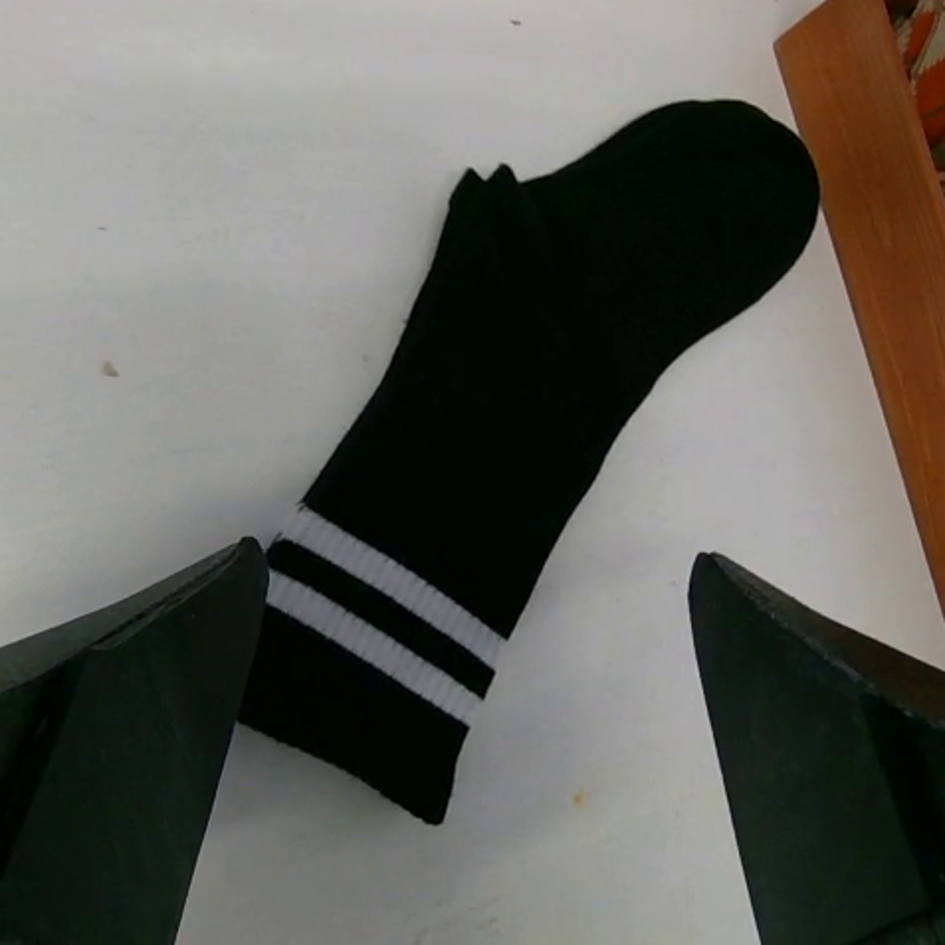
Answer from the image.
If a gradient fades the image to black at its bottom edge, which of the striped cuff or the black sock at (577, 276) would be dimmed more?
The striped cuff.
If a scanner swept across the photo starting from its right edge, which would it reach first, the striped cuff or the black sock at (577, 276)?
The black sock.
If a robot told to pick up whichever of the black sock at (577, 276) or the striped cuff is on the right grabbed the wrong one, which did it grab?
The striped cuff.
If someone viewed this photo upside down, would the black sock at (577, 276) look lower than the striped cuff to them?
Yes.
